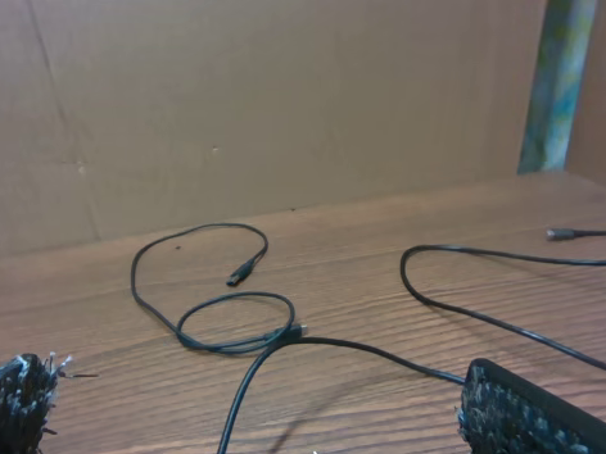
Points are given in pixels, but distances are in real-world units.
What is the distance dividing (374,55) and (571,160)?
0.357 m

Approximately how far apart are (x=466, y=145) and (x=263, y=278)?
1.296 ft

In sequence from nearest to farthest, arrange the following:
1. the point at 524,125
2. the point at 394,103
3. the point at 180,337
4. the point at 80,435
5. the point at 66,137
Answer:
the point at 80,435, the point at 180,337, the point at 66,137, the point at 394,103, the point at 524,125

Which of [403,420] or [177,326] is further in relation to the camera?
[177,326]

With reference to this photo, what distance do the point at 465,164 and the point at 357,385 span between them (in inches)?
18.19

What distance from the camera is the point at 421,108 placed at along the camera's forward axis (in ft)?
2.049

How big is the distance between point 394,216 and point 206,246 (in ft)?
0.866

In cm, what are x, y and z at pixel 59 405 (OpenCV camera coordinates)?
(-19.9, 14.7, 32.2)

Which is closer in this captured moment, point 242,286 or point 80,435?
point 80,435

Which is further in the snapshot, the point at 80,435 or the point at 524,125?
the point at 524,125

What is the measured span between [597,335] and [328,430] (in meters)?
0.237

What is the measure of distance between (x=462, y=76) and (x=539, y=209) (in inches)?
8.42

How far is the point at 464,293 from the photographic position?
42.3cm

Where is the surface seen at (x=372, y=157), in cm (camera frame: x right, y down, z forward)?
(10.3, -10.5, 64.0)

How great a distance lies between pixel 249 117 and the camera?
1.901ft

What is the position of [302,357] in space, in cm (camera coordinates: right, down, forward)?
(-0.1, 11.1, 35.7)

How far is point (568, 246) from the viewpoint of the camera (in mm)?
485

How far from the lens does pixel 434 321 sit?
15.30 inches

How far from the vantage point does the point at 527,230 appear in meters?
0.529

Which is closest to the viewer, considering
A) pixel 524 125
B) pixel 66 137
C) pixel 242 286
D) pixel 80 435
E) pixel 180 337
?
pixel 80 435

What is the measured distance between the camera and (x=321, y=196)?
2.128 feet

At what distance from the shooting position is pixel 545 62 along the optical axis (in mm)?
635

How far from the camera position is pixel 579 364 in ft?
1.093
